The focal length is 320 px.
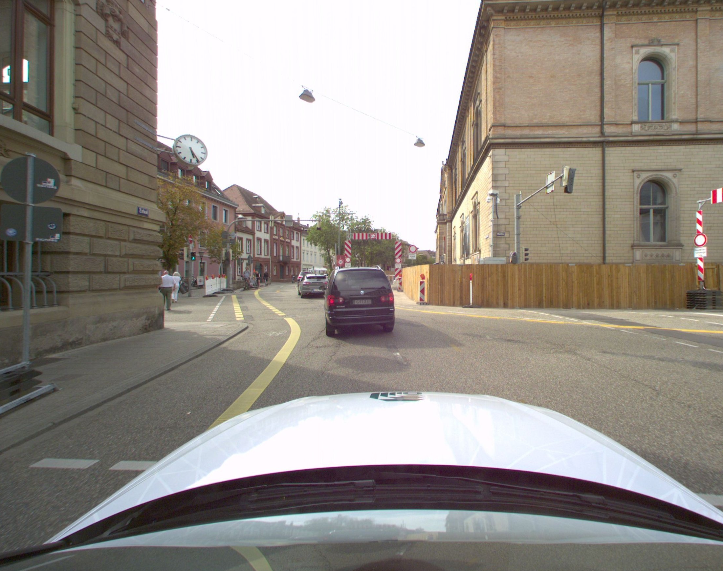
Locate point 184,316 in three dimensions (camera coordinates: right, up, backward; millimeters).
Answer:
(-6856, -1164, -13354)

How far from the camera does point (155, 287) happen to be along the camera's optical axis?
947 centimetres

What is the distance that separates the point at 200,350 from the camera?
6922 millimetres

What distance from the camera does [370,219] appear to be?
160 feet

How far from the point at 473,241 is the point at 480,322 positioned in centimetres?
1831

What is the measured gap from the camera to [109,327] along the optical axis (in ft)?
25.8

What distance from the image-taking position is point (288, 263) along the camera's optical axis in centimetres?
6285

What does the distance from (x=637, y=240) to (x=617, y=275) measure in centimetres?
706

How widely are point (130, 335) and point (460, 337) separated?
26.4 feet

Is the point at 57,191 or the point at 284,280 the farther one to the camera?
the point at 284,280

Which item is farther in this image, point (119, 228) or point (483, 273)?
point (483, 273)

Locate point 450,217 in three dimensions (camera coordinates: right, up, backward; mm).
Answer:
(13687, 10178, -46705)

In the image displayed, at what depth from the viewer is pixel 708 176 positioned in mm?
16722

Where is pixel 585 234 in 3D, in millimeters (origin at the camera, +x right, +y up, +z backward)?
(13623, 3035, -17972)

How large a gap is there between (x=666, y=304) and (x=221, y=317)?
739 inches

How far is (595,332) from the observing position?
25.6 ft

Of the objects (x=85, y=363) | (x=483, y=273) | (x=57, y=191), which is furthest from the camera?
(x=483, y=273)

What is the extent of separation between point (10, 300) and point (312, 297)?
12.6m

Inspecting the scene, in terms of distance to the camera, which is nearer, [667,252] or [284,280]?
[667,252]

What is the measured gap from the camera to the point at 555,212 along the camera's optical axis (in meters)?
18.2

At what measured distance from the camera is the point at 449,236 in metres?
46.7

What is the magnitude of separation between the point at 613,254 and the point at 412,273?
12225 mm

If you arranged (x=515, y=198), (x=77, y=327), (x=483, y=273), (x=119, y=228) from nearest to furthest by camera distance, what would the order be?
(x=77, y=327), (x=119, y=228), (x=483, y=273), (x=515, y=198)
